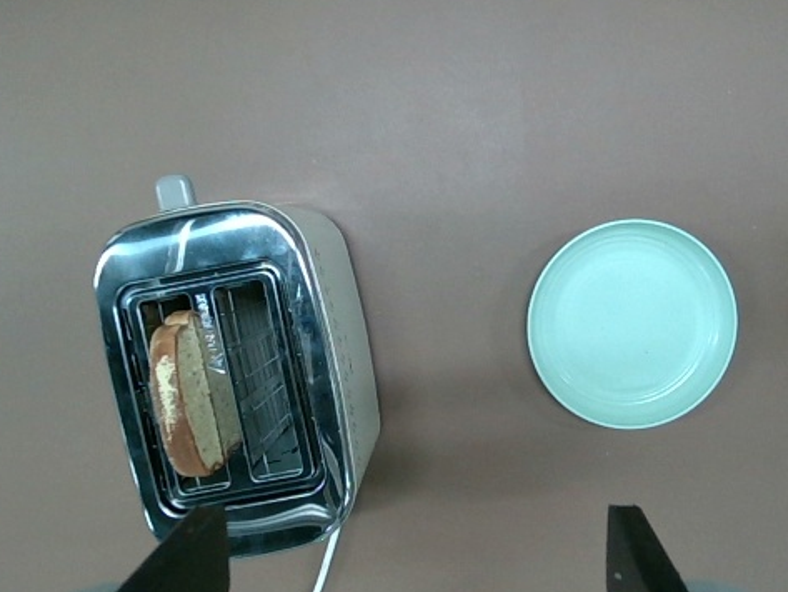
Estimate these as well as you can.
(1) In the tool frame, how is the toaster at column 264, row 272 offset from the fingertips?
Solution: 4.8 in to the left / 1.6 in up / 10.9 in forward
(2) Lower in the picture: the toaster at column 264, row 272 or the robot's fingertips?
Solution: the robot's fingertips
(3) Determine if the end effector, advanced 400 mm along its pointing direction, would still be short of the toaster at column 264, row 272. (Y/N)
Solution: N
